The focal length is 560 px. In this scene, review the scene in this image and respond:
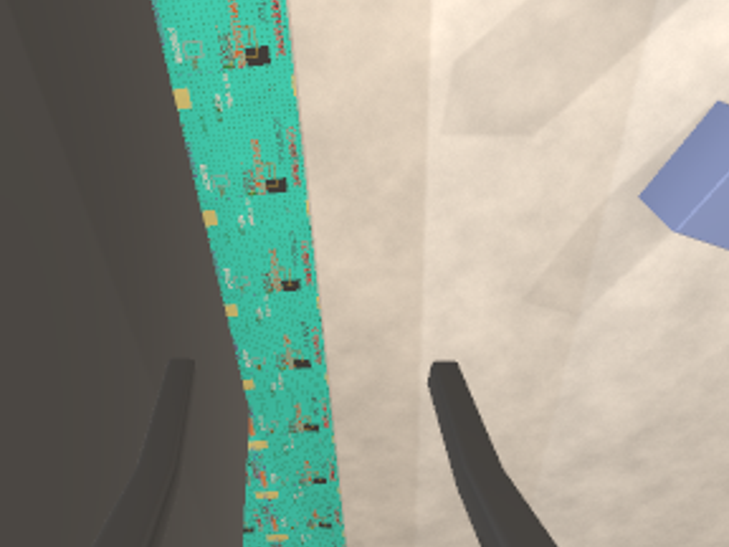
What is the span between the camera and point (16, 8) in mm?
430

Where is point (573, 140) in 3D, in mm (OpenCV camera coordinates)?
(151, -100, 436)

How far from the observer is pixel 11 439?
0.39 meters

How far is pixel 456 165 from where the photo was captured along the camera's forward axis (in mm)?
437

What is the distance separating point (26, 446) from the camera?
0.41m

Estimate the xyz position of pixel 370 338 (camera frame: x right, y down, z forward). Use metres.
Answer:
(0.002, 0.060, 0.542)

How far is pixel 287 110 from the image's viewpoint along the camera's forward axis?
1019 millimetres

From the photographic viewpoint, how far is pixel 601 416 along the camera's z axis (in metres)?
0.65

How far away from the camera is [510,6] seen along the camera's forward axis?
1.207ft

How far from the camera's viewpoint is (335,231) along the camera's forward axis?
46.1 centimetres

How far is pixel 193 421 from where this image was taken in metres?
0.92
